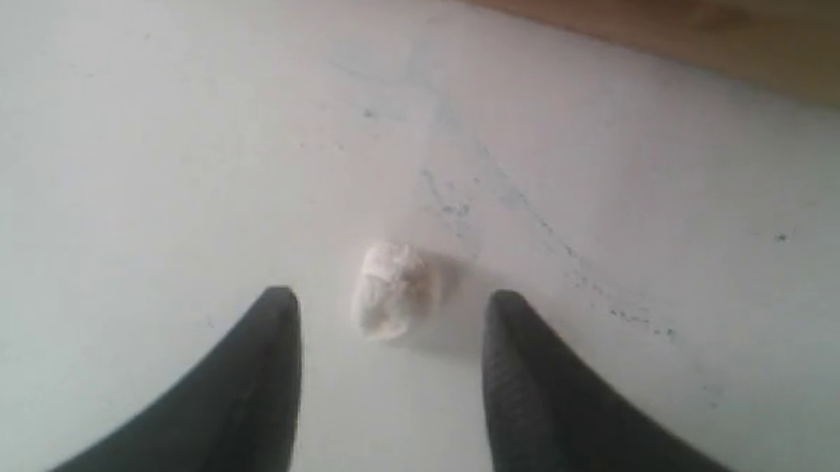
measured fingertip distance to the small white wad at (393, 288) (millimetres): 33
